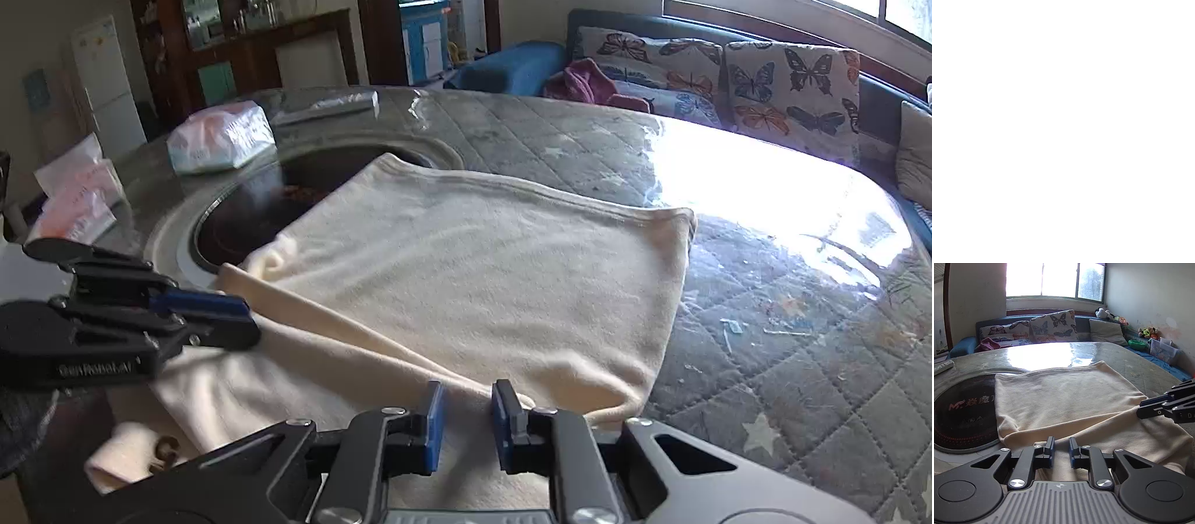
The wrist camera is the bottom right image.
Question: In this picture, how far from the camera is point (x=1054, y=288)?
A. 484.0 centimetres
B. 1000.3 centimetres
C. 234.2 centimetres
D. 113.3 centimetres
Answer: C.

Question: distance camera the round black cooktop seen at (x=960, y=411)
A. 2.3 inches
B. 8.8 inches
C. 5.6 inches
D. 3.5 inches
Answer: B.

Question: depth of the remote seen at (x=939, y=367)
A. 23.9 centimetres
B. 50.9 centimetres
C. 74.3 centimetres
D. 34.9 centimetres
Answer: D.

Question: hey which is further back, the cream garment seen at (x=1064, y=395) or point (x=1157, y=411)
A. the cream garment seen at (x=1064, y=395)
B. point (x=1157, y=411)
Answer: A.

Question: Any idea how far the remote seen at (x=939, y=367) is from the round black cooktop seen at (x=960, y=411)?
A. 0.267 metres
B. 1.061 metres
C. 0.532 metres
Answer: A.

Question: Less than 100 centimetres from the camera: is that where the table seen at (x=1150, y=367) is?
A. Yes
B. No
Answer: A.

